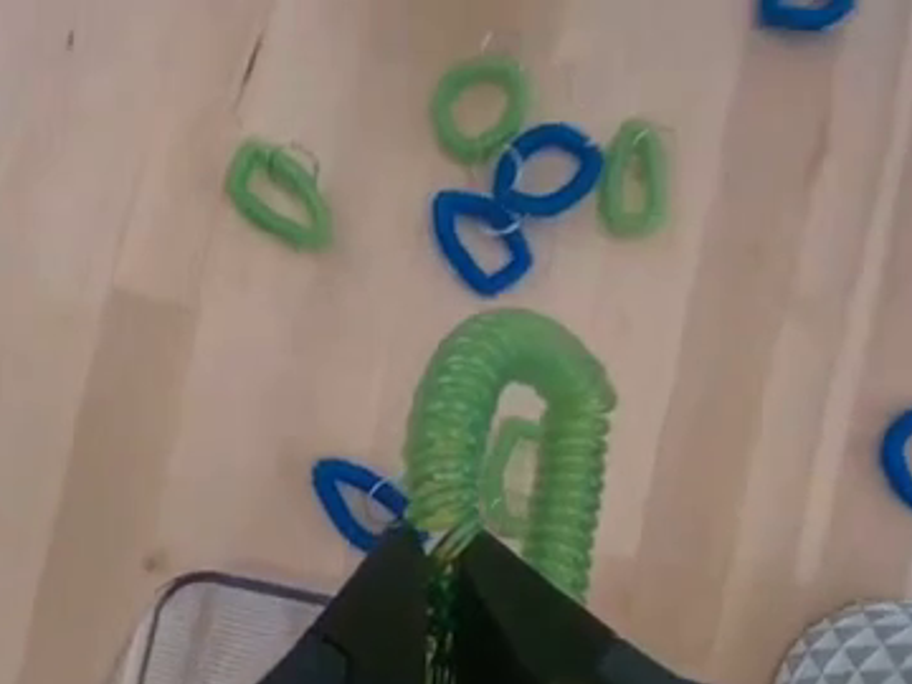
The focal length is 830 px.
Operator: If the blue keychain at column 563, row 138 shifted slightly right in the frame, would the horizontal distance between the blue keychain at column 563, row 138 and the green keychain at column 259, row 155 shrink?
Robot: no
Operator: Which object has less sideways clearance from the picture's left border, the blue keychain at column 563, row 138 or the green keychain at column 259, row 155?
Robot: the green keychain
